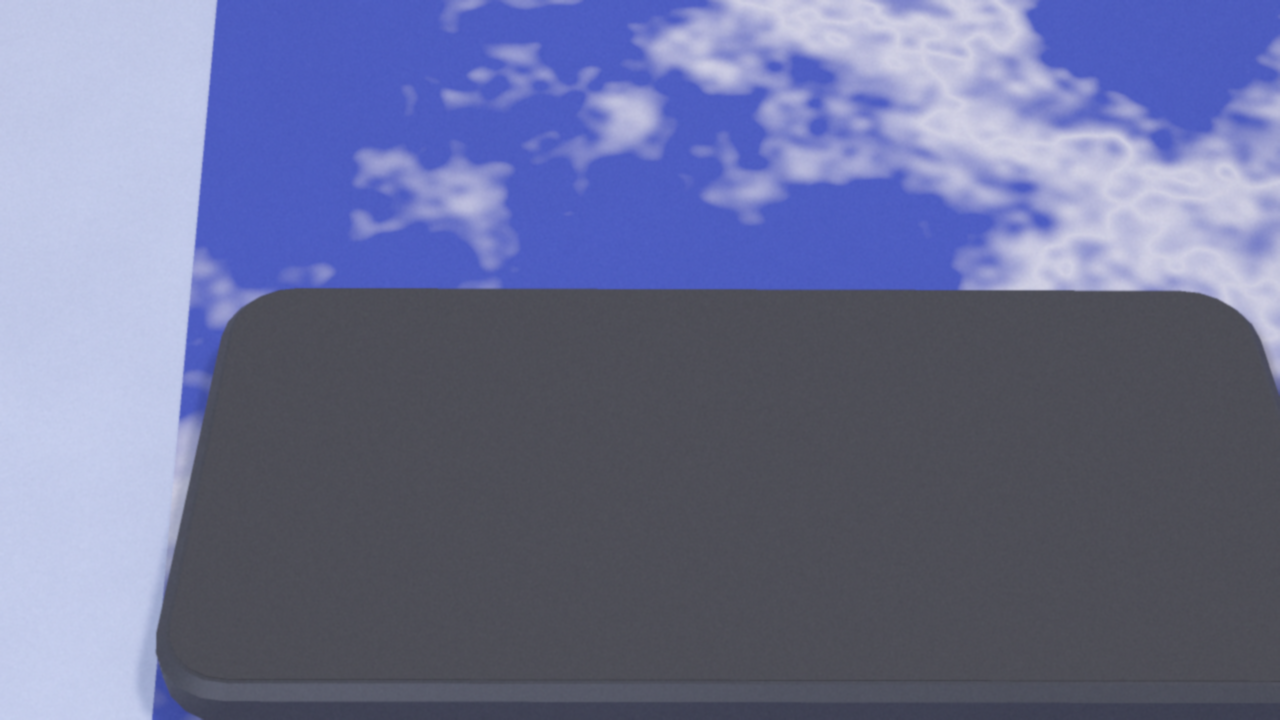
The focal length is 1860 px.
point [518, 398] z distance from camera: 0.253 m
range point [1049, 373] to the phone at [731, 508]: 0.051 m
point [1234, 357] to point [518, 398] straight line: 0.099 m
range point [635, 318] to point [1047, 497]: 0.063 m
